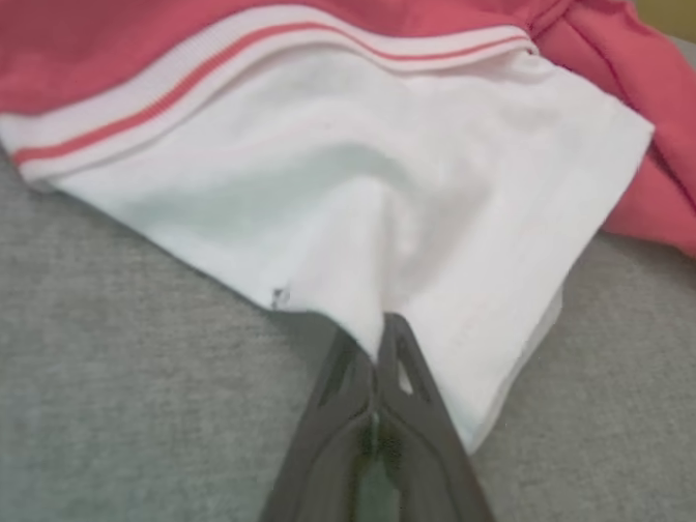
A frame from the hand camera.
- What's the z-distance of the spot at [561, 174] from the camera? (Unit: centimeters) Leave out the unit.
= 13.5
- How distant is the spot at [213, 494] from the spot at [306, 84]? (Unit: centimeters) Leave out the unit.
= 9.0
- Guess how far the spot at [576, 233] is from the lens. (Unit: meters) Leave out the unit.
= 0.126
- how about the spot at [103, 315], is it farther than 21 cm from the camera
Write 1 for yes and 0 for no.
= 0
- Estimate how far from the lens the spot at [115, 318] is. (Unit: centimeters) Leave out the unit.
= 9.5
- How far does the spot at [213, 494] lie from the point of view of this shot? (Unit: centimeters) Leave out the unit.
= 8.5
